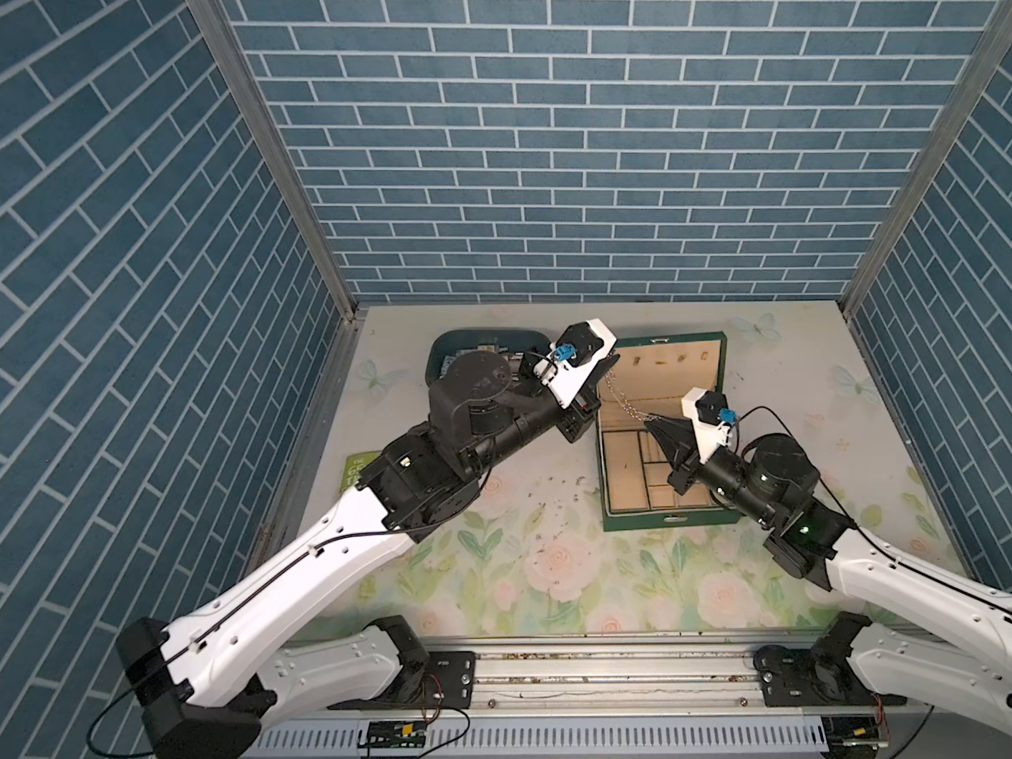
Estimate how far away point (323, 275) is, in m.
1.166
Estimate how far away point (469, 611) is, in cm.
81.7
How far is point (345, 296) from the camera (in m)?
1.221
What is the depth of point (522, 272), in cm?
119.7
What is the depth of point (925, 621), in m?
0.504
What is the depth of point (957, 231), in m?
0.928
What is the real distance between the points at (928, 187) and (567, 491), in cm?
88.8
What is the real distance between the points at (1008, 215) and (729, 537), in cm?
66.9
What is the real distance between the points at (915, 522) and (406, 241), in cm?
111.2
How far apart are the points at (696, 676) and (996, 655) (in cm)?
42.6
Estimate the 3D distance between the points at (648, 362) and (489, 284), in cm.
48.1
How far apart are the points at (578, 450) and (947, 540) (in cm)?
64.6
